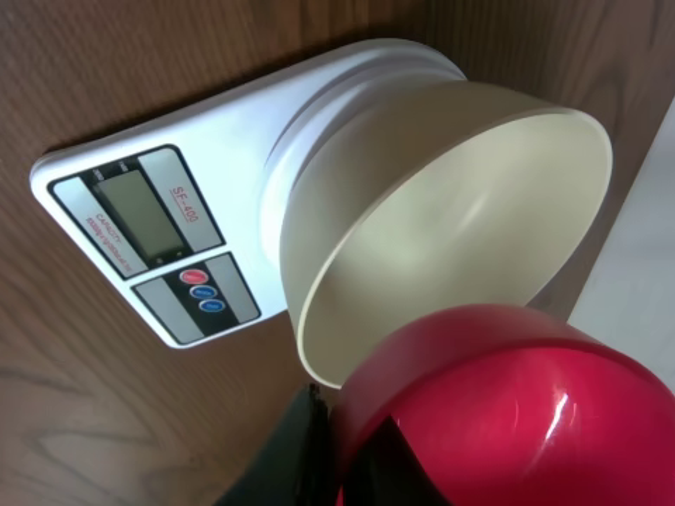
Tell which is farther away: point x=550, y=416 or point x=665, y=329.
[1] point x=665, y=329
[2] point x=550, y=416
[1] point x=665, y=329
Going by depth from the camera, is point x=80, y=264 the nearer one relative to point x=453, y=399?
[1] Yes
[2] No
[2] No
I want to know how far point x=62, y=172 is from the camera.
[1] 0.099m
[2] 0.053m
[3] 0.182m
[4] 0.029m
[3] 0.182m
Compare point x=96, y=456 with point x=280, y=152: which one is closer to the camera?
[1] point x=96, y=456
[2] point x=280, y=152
[2] point x=280, y=152
